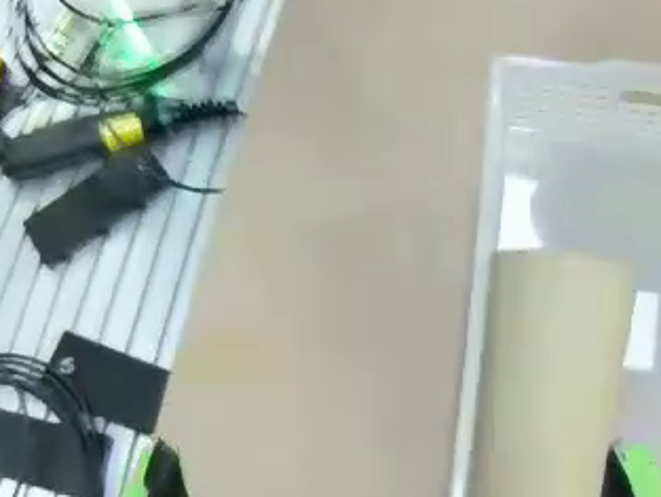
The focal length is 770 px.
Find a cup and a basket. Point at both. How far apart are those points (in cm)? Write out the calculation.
Cup: pixel (548, 392), depth ~ 38.9 cm
Basket: pixel (607, 89), depth ~ 44.7 cm
Offset in the image plane ~ 17.7 cm
Depth offset = 44.7 - 38.9 = 5.8 cm
Straight-line distance = sqrt(offset in the image plane**2 + depth offset**2) = sqrt(17.7**2 + 5.8**2) = 18.6 cm
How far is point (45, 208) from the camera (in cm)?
70.3
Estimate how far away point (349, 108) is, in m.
0.583
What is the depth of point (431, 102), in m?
0.583
